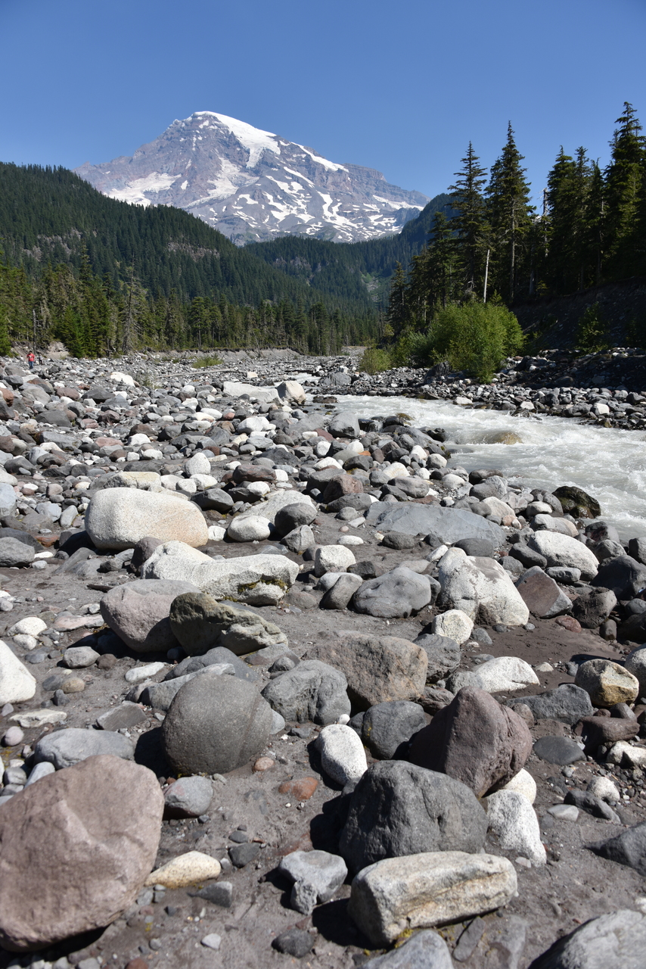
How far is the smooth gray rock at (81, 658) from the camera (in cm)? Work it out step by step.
Endpoints: (62, 659), (99, 656)
Actual size ≈ 19.3 cm
Size in pixels = √((99 - 62)² + (659 - 656)²) = 37 px
Focal length ≈ 750 px
Depth = focal length · actual size / size in pixels = 750 · 19.3 / 37 = 391.2 cm
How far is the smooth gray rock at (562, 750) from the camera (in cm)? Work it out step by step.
Endpoints: (533, 745), (585, 756)
Actual size ≈ 18.8 cm
Size in pixels = √((585 - 533)² + (756 - 745)²) = 53 px
Depth = focal length · actual size / size in pixels = 750 · 18.8 / 53 = 266.0 cm
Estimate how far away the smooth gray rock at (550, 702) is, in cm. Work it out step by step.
Endpoints: (510, 706), (580, 687)
Actual size ≈ 32.6 cm
Size in pixels = √((580 - 510)² + (706 - 687)²) = 73 px
Depth = focal length · actual size / size in pixels = 750 · 32.6 / 73 = 334.9 cm
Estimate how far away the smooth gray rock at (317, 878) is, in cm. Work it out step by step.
Endpoints: (278, 868), (347, 868)
Actual size ≈ 19.1 cm
Size in pixels = 347 - 278 = 69 px
Depth = focal length · actual size / size in pixels = 750 · 19.1 / 69 = 207.6 cm
